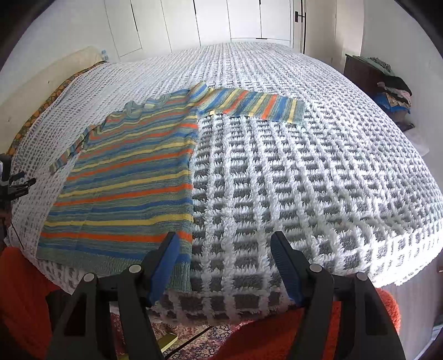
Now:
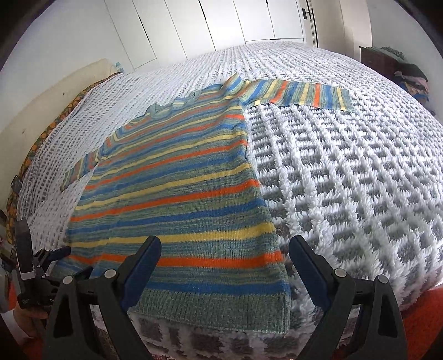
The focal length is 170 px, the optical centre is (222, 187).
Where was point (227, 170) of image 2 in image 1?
[172, 173]
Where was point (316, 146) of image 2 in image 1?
[247, 157]
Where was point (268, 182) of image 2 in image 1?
[199, 186]
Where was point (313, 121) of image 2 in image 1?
[254, 133]
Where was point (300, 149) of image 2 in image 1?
[232, 159]
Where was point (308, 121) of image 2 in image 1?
[248, 134]
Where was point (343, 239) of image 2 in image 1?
[244, 234]
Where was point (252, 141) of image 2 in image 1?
[197, 150]
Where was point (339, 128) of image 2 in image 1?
[277, 141]
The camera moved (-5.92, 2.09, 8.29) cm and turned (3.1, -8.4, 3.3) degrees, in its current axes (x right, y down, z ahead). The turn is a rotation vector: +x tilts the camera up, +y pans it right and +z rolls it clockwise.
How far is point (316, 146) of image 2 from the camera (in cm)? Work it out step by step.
Same point in image 1: (247, 157)
Lens distortion: too large to triangulate
Depth ≈ 24.2 cm
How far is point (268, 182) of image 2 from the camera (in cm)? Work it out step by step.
Same point in image 1: (199, 186)
Lens distortion: small
Without the rotation = (199, 186) rotated by (-3.1, 8.4, -3.3) degrees = (224, 196)
Parallax in x = 224 - 268 = -44 px
Pixels from centre = 224 - 222 = 2 px
Depth = (focal length * move right - pixels from centre * move ahead) / parallax = (170 * (-5.92) - 2 * 8.29) / (-44) = (-1006.4 - 16.58) / (-44) = -1022.98 / (-44) = 23.2 cm
